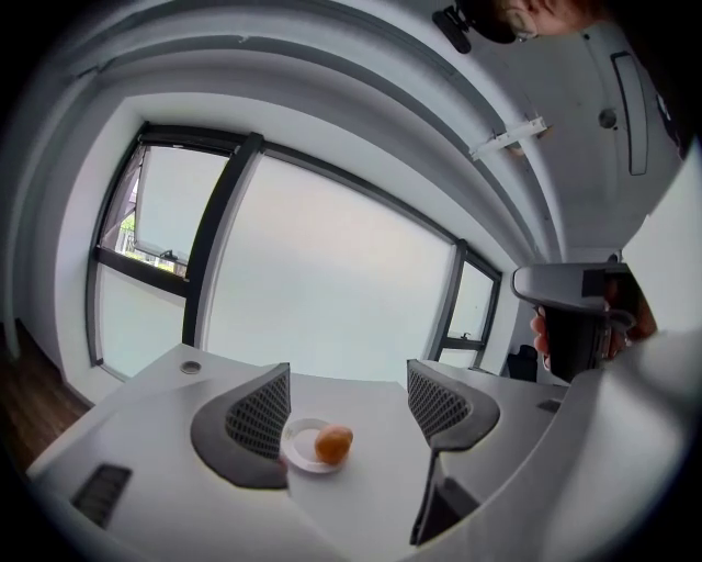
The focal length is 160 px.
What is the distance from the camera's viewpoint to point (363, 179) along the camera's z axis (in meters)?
0.887

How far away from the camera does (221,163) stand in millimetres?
643

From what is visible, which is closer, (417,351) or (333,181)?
(333,181)

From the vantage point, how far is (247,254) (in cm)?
76.0

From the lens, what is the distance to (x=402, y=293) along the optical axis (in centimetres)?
112.6

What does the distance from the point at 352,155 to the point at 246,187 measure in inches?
22.41

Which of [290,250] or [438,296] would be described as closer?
[290,250]

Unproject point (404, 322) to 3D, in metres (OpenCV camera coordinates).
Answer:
(0.386, 0.296, 1.153)

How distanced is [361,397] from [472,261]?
4.687 feet

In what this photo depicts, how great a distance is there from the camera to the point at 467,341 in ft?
4.499

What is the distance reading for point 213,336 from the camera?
71.2 cm

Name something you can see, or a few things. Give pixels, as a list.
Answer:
- plate (301, 448)

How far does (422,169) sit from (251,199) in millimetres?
893

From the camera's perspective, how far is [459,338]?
1.339m

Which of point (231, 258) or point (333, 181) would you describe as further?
point (333, 181)

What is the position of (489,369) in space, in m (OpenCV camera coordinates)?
(1.519, 0.965, 1.373)

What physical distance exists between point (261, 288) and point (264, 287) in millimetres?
18

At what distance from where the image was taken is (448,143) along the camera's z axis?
65.9cm
